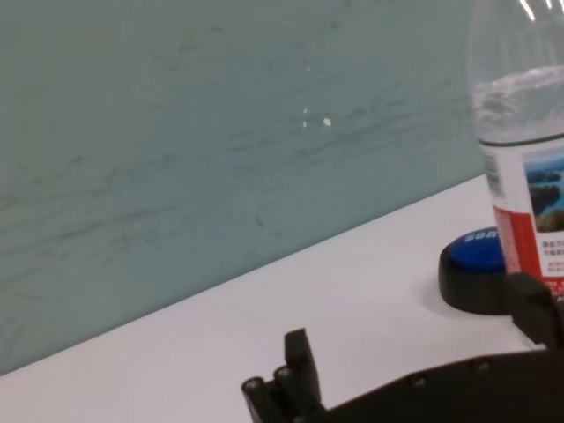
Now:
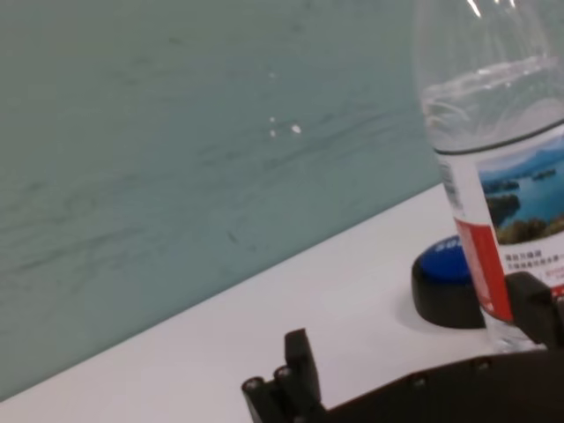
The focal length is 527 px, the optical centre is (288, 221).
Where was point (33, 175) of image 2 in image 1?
[78, 150]
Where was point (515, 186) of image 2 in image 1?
[558, 178]
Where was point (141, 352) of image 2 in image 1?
[170, 325]
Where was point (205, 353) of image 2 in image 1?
[235, 328]
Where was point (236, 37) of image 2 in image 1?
[276, 30]
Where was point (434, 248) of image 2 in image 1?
[464, 239]
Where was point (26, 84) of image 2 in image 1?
[78, 61]
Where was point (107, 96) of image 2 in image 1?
[152, 79]
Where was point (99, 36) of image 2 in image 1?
[148, 21]
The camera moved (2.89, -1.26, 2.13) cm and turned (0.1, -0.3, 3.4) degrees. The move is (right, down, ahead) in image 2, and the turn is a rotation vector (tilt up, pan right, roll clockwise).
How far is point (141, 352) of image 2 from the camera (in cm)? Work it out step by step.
Same point in image 1: (170, 325)
Lens distortion: small
Without the rotation = (170, 325) rotated by (-0.1, 0.3, -3.4) degrees = (179, 333)
Parallax in x = 179 - 141 = 38 px
Pixels from centre = 179 - 288 = -109 px
Depth = (focal length × move right - pixels from centre × move ahead) / parallax = (527 × 2.89 - (-109) × 2.13) / 38 = (1523.03 - (-232.17)) / 38 = 1755.2 / 38 = 46.2 cm
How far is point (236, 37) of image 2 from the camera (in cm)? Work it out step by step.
Same point in image 1: (276, 30)
Lens distortion: small
Without the rotation = (276, 30) rotated by (-0.1, 0.3, -3.4) degrees = (267, 32)
Parallax in x = 267 - 236 = 31 px
Pixels from centre = 267 - 288 = -21 px
Depth = (focal length × move right - pixels from centre × move ahead) / parallax = (527 × 2.89 - (-21) × 2.13) / 31 = (1523.03 - (-44.73)) / 31 = 1567.76 / 31 = 50.6 cm
